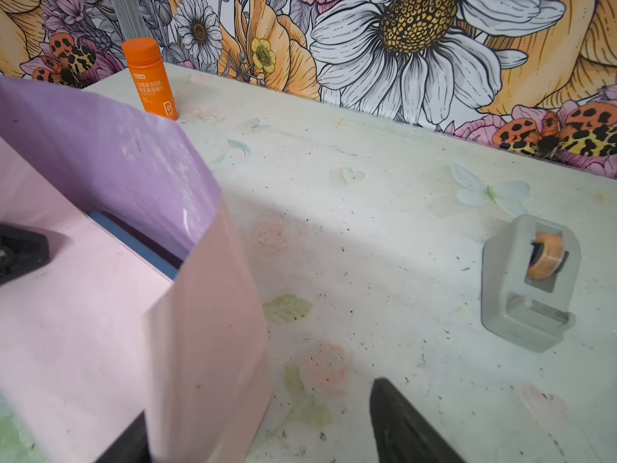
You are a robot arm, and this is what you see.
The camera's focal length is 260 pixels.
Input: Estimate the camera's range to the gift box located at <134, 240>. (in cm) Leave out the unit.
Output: 13.1
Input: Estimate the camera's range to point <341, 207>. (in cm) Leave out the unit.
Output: 35.3
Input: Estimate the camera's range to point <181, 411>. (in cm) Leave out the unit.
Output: 5.9
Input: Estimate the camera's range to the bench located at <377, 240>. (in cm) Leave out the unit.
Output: 32.3
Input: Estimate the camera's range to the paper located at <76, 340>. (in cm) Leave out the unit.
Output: 9.8
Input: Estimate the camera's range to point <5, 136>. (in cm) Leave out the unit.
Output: 10.3
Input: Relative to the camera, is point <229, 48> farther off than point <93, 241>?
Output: Yes
